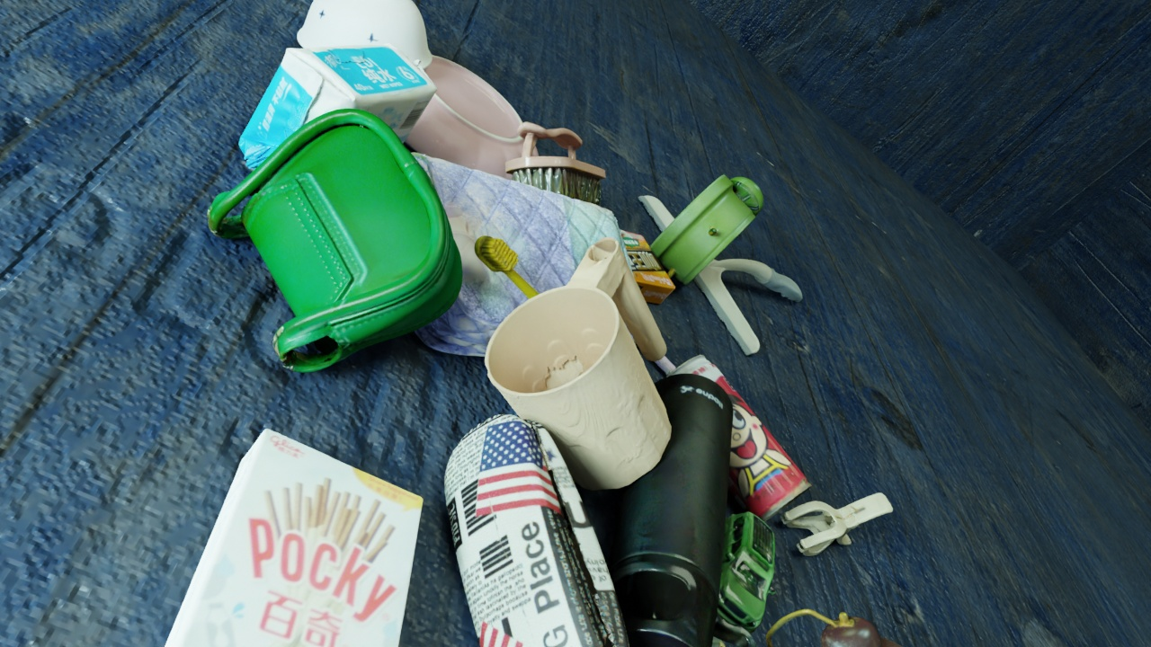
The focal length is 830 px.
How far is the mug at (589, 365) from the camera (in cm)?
51.4
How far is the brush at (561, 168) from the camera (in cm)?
73.8
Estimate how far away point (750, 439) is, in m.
0.627
